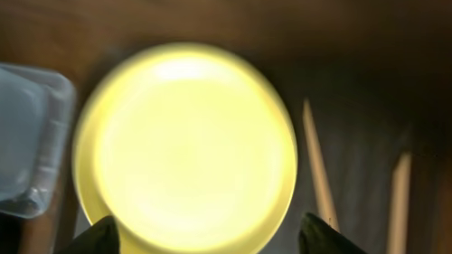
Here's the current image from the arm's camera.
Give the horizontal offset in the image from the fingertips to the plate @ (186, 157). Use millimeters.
left: 15 mm
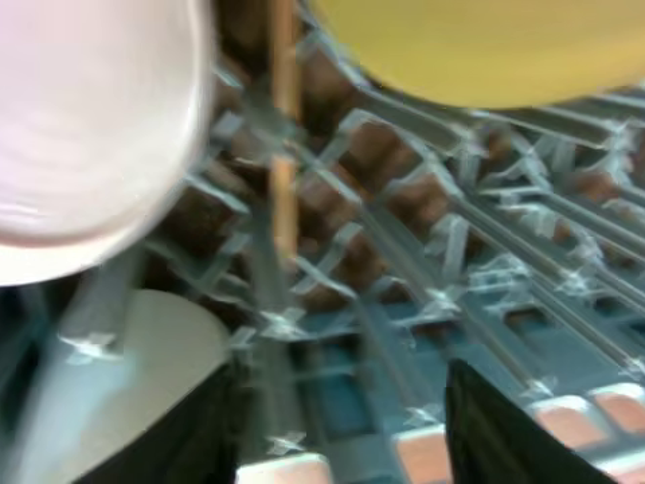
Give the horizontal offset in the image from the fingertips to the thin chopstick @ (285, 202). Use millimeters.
left: 20 mm
